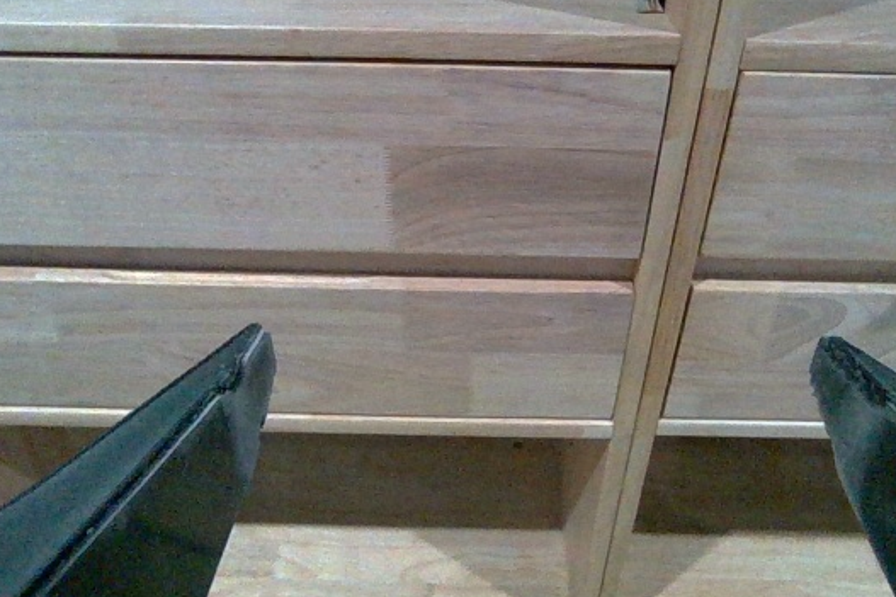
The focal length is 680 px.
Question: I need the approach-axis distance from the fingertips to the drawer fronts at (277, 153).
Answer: Roughly 29.9 cm

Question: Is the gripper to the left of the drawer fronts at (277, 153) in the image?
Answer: No

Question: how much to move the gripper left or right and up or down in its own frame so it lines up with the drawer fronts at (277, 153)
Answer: Left 13.2 cm; down 10.6 cm

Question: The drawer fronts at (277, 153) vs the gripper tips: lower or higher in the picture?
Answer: Higher

